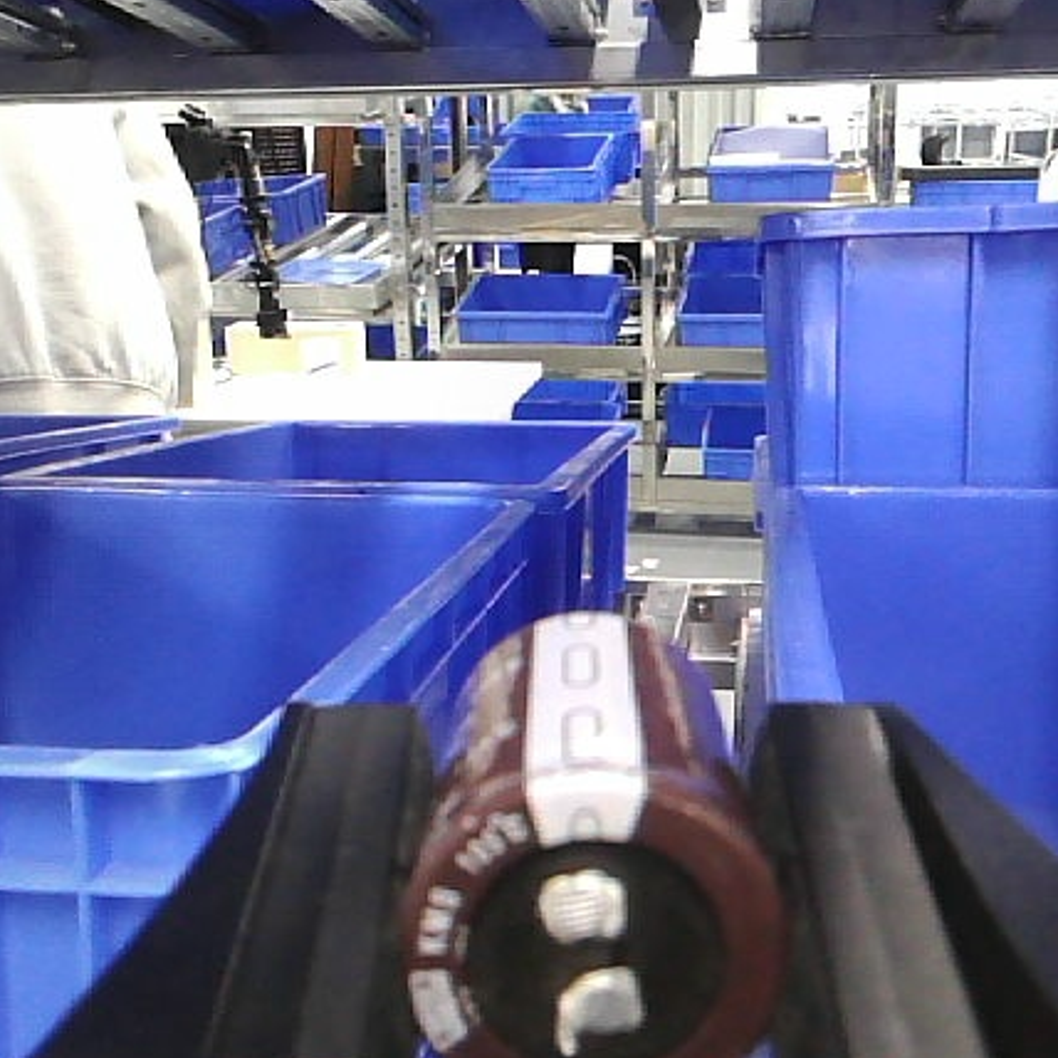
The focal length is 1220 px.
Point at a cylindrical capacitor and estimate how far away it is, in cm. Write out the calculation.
Position in the image: (596, 933)
Opposite edges: (421, 852), (760, 852)
Apparent span = 760 - 421 = 339 px
Actual span: about 2.5 cm
Distance from the camera = focal length * actual span / apparent span = 1220 * 2.5 / 339 = 9.0 cm
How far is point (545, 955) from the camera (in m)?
0.092
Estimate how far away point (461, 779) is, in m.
0.096
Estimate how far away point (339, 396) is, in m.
1.933
